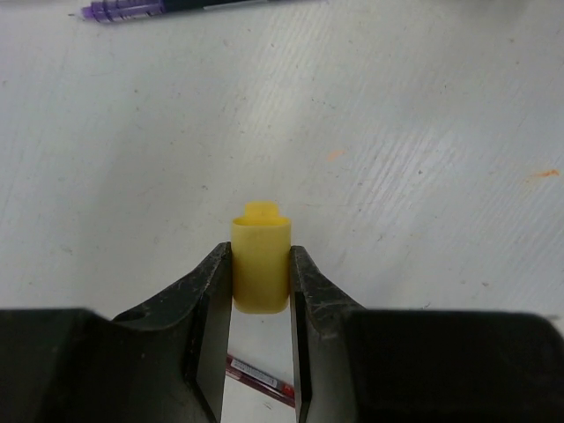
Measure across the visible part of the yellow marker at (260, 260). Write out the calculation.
True span ≈ 4.5 cm
Edge pixels: (260, 202), (260, 313)
Span in the image = 313 - 202 = 111 px
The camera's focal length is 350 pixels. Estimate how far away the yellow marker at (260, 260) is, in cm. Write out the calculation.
Depth = focal length * true span / span in the image = 350 * 4.5 / 111 = 14.2 cm
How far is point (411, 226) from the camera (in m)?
0.181
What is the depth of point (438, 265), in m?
0.185
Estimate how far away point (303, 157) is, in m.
0.176
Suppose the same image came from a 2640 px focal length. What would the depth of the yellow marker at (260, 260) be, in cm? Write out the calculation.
Depth = focal length * true span / span in the image = 2640 * 4.5 / 111 = 107.0 cm
